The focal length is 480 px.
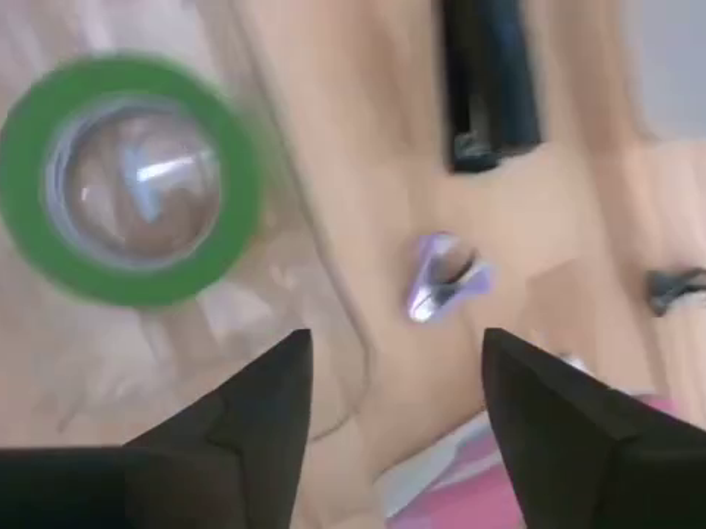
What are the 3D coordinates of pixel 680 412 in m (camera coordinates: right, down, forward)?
(0.252, 0.114, 0.361)

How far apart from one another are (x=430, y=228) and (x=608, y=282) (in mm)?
140

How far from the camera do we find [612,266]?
0.331 m

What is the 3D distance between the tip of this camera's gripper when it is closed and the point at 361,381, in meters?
0.197

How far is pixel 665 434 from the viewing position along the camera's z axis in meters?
0.060

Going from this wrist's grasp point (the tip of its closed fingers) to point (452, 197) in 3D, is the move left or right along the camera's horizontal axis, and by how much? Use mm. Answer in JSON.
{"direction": "right", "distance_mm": 51}

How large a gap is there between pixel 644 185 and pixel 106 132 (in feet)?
1.121

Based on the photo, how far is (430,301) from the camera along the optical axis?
11.39 inches

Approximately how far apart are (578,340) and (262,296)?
22.0 centimetres

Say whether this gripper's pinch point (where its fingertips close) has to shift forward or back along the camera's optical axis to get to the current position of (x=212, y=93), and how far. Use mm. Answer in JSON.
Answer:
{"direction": "forward", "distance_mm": 126}

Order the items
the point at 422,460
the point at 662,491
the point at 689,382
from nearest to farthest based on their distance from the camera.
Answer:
the point at 662,491 < the point at 422,460 < the point at 689,382

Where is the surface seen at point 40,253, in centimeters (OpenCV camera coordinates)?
(-14.7, -0.5, 22.4)

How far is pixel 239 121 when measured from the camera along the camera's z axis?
24.1 centimetres

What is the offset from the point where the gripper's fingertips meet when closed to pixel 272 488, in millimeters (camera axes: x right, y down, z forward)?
(-23, 14, -38)

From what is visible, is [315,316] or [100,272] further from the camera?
[315,316]

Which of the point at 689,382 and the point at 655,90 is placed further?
the point at 689,382

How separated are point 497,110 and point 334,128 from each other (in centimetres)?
9.1

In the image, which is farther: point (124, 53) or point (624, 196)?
point (624, 196)

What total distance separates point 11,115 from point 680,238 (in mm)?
416

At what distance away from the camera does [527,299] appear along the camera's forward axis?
0.319 metres

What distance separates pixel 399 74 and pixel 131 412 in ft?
0.815

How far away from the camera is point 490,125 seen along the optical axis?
244mm

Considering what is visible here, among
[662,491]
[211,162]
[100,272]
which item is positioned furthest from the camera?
[211,162]

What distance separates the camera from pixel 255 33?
26.2cm

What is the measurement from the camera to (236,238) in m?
0.249

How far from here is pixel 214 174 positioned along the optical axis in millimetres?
263

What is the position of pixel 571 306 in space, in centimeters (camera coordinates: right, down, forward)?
(15.1, 2.9, 32.8)
